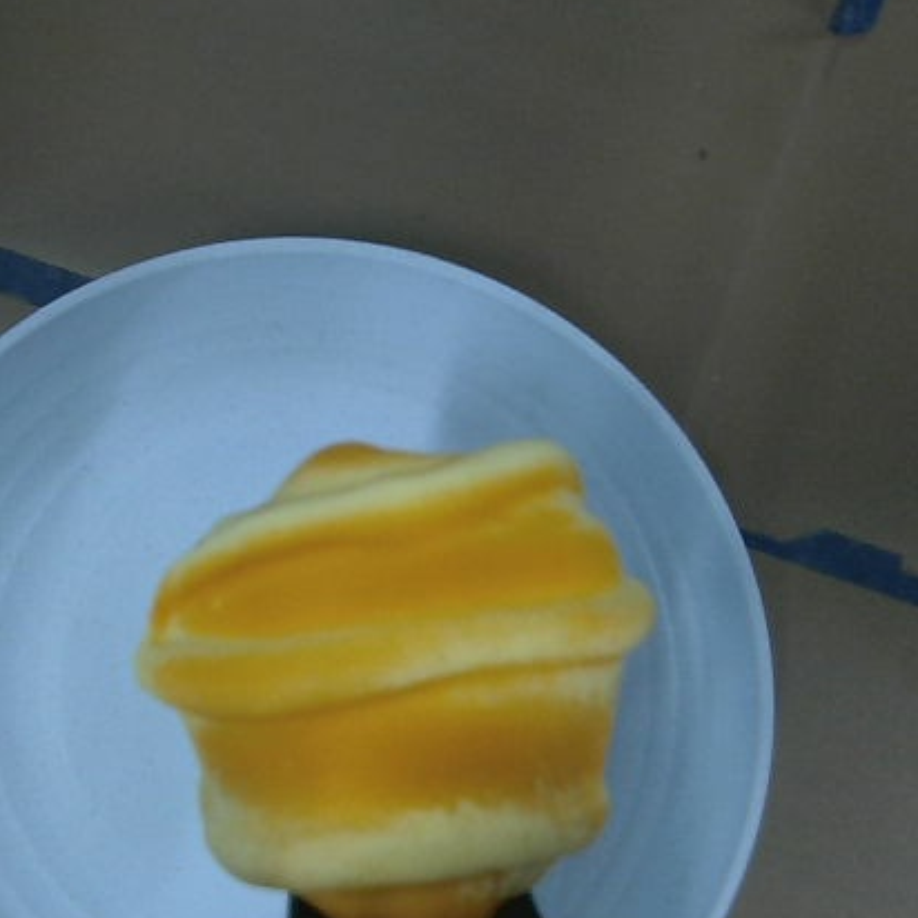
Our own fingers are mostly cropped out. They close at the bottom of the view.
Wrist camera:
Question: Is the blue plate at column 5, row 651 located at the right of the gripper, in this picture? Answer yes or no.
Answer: no

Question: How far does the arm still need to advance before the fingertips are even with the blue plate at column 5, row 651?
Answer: about 79 millimetres

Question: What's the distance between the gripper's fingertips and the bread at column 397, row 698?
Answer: about 54 millimetres

